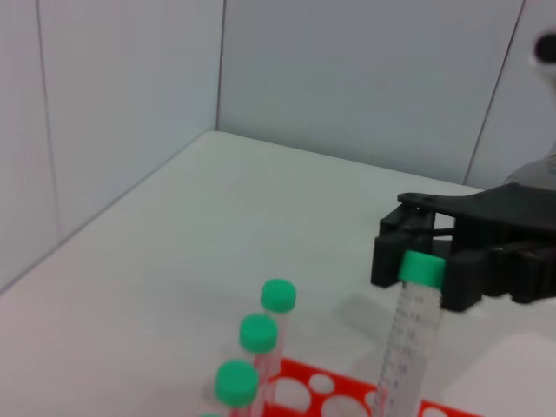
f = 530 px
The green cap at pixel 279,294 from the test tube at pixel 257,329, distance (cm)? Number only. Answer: 3.4
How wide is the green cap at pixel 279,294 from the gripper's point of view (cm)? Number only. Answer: 2.0
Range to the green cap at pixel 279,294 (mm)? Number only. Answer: 305
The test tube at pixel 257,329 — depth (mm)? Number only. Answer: 277
